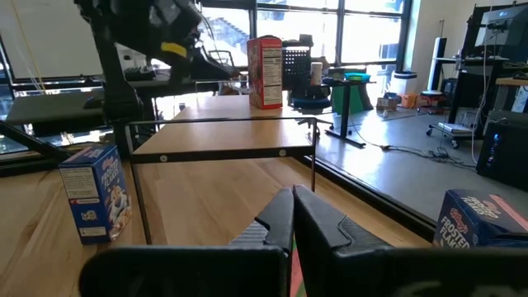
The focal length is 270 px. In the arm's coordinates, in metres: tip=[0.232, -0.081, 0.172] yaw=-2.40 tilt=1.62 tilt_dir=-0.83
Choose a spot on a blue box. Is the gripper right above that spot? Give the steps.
Blue box: at (92, 174)
Spot straight below the gripper: below the picture
Offset right in the picture ≈ -0.233 m
Offset up in the picture ≈ 0.209 m
Picture right, in the arm's axes = (cos(yaw), sin(yaw)) = (cos(-2.40), sin(-2.40)) = (-0.737, -0.675)
Picture up, in the arm's axes = (-sin(yaw), cos(yaw)) = (0.675, -0.737)
Move = offset right * picture right + offset up * picture up = -0.233 * (-0.737, -0.675) + 0.209 * (0.675, -0.737) = (0.313, 0.003) m
New position = tip + move = (0.232, -0.081) + (0.313, 0.003) = (0.545, -0.078) m
Distance to move = sqrt(0.313^2 + 0.003^2) = 0.313 m
Lined up (within 0.02 m)? 0.313 >= 0.02, so no
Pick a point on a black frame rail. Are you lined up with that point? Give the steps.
Black frame rail: at (305, 151)
Spot straight below the gripper: below the picture
Offset right in the picture ≈ 0.029 m
Offset up in the picture ≈ 0.182 m
Picture right, in the arm's axes = (cos(yaw), sin(yaw)) = (cos(-2.40), sin(-2.40)) = (-0.737, -0.675)
Picture up, in the arm's axes = (-sin(yaw), cos(yaw)) = (0.675, -0.737)
Move = offset right * picture right + offset up * picture up = 0.029 * (-0.737, -0.675) + 0.182 * (0.675, -0.737) = (0.101, -0.154) m
New position = tip + move = (0.232, -0.081) + (0.101, -0.154) = (0.333, -0.235) m
Distance to move = sqrt(0.101^2 + (-0.154)^2) = 0.184 m
Lined up (within 0.02 m)? 0.184 >= 0.02, so no
